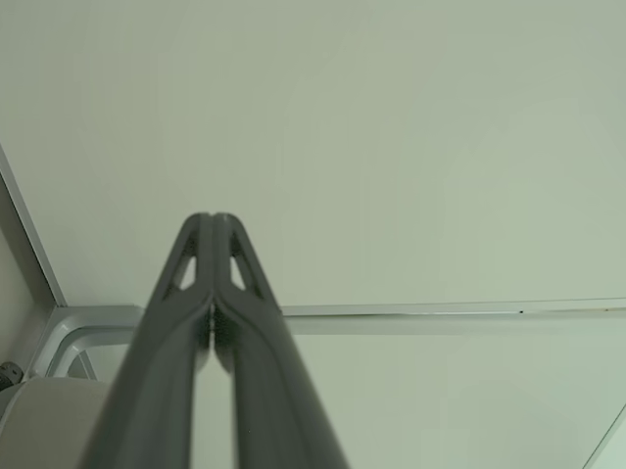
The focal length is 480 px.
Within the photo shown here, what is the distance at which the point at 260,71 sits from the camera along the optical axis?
628 millimetres

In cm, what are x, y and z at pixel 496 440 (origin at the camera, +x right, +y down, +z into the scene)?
(39.4, 45.1, 118.8)

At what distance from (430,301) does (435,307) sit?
2.0cm

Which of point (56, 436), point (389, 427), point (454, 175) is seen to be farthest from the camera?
point (389, 427)

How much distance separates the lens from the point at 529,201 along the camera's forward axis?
774 mm

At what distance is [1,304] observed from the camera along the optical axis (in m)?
0.767

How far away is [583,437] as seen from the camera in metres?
1.186

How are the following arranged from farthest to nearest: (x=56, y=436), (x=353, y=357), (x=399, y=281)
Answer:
(x=353, y=357) > (x=399, y=281) > (x=56, y=436)

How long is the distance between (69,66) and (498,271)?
29.10 inches

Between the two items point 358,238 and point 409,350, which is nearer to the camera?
point 358,238

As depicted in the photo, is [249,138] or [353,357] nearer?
[249,138]

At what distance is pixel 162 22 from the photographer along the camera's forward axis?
57.0 centimetres

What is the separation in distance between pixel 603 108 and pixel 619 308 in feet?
1.283

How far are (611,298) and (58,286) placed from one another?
96.0cm

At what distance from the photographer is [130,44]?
58.1cm

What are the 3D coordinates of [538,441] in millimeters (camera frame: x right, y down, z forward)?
(482, 450, 1194)

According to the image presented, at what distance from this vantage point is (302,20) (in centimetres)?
59.2

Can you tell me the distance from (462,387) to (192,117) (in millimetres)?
776

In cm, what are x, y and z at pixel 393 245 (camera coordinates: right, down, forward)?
(12.7, 1.5, 83.0)

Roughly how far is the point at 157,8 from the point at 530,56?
46.4 cm

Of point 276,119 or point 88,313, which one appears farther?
point 88,313

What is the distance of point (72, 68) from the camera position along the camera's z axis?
0.589 meters

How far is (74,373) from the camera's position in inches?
35.96
